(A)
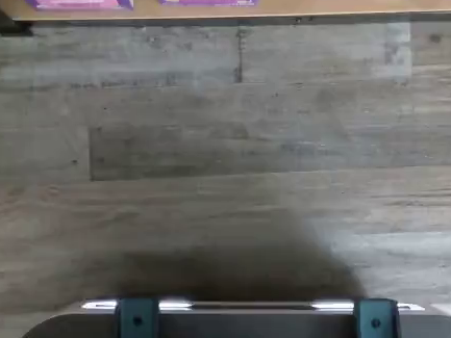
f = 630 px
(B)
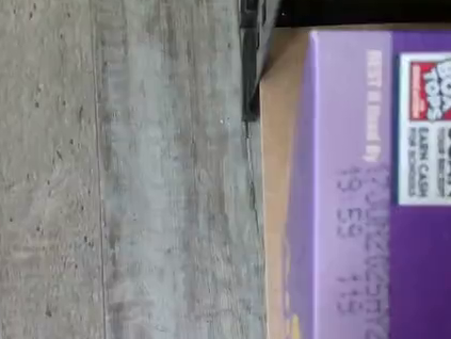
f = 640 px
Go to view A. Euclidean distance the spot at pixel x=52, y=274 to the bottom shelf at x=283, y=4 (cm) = 53
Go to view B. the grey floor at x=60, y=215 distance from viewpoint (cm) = 37
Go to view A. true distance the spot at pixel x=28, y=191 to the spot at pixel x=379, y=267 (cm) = 55
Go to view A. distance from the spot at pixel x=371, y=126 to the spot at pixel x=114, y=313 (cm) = 53
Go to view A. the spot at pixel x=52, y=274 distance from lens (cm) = 96
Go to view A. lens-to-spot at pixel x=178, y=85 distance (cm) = 98
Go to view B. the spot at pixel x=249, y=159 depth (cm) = 38
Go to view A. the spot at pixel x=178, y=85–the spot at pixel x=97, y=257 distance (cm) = 29
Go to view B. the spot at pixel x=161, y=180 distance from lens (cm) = 38
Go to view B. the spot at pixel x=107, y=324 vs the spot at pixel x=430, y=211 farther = spot at pixel x=107, y=324
